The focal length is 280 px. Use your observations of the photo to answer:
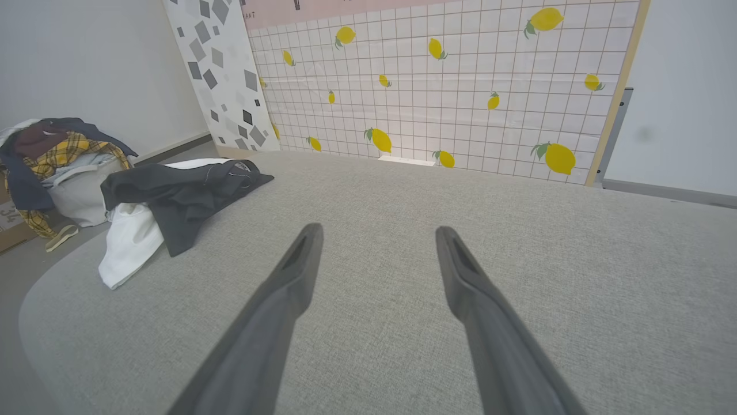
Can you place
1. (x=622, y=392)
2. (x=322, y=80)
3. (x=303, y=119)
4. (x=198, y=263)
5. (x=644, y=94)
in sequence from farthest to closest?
1. (x=303, y=119)
2. (x=322, y=80)
3. (x=644, y=94)
4. (x=198, y=263)
5. (x=622, y=392)

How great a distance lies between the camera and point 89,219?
1.182 m

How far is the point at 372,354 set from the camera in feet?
0.723

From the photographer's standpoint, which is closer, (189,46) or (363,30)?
(363,30)

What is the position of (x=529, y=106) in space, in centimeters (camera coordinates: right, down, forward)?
(44.9, -27.8, 79.5)

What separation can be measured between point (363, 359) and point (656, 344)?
0.215 metres

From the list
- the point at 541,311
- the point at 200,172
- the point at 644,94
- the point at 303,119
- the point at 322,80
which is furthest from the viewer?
the point at 303,119

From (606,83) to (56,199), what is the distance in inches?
75.49

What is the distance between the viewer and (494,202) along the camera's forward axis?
0.369 metres

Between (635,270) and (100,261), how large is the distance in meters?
0.622

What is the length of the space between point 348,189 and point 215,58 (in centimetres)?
126.0

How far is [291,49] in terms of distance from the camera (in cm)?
106.9

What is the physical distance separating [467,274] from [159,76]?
218.1cm

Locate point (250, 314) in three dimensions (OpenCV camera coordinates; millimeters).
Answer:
(-30, 27, 70)

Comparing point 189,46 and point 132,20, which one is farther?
point 132,20

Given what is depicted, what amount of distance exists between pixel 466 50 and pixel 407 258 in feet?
2.449

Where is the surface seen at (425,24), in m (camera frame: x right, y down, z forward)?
(0.161, -0.524, 0.819)

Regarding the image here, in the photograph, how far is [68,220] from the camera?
1.223 metres

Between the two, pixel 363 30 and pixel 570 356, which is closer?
pixel 570 356

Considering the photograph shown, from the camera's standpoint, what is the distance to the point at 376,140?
1.094 meters

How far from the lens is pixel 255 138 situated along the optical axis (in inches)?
56.33

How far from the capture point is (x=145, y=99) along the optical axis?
1636 millimetres

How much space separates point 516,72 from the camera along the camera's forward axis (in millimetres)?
771
